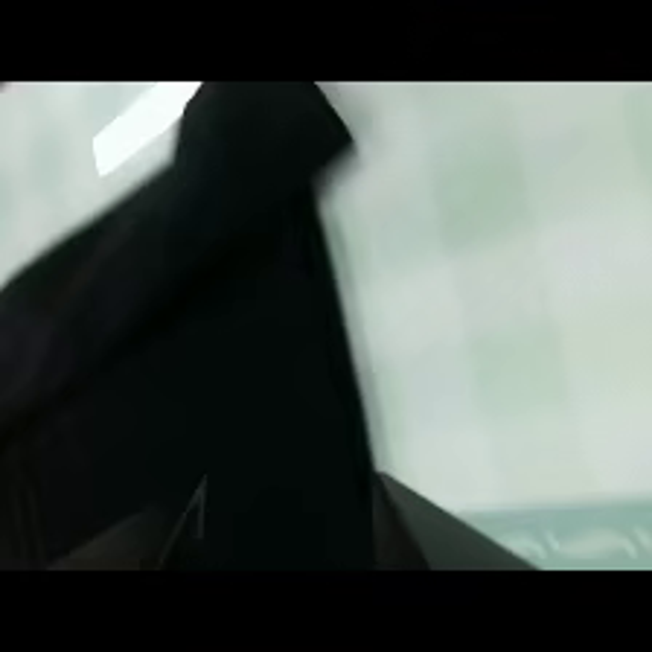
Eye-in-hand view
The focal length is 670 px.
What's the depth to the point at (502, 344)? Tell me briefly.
Maybe 28.5 centimeters.
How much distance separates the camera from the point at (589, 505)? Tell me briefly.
Roughly 26.8 centimeters.
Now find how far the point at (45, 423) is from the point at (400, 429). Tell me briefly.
26.5 centimeters or so.
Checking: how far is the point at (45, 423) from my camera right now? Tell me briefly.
46.6 centimeters from the camera.
